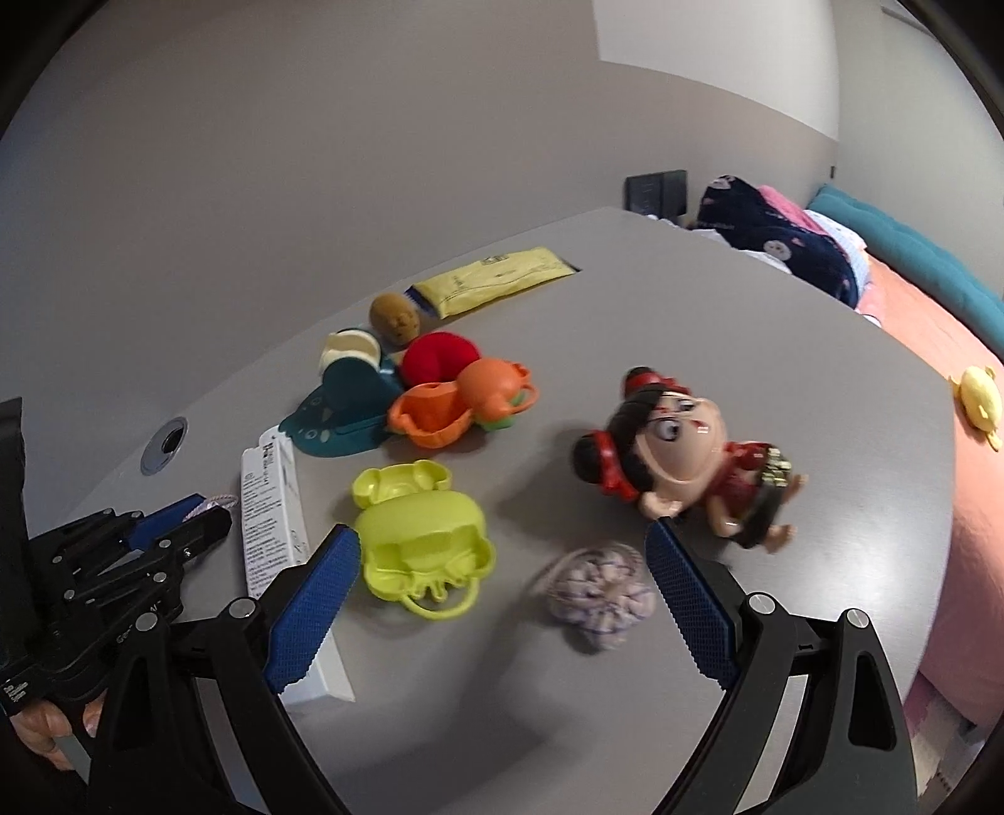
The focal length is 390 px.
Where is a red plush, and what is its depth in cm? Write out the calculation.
Pixel: (437, 358)
Edges: (401, 362), (479, 351)
Apparent size = √((479 − 401)² + (362 − 351)²) = 79 px
True size ≈ 4.8 cm
Distance from the camera = focal length × true size / apparent size = 390 × 4.8 / 79 = 23.7 cm
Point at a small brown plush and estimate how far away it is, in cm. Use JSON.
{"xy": [392, 312], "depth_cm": 25.8}
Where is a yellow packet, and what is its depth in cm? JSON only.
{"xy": [462, 289], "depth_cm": 27.9}
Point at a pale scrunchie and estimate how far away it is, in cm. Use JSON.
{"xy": [597, 592], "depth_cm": 13.3}
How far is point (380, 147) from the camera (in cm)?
26.4
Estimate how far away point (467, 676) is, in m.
0.13
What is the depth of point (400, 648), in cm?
13.7
